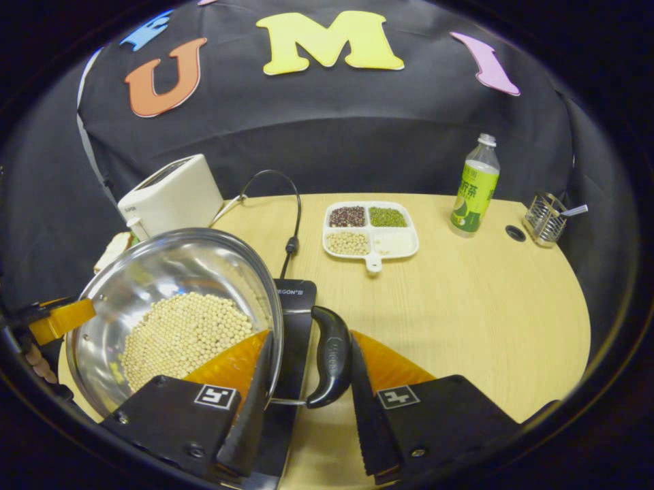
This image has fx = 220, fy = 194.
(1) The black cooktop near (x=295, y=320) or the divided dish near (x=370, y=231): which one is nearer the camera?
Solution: The black cooktop.
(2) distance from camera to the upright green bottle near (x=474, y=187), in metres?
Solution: 0.293 m.
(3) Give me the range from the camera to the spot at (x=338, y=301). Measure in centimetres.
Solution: 28.8 cm.
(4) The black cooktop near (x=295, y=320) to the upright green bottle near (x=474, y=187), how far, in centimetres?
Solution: 35.1 cm.
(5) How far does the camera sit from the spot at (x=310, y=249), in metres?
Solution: 0.372 m.
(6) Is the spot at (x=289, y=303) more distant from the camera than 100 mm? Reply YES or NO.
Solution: YES.
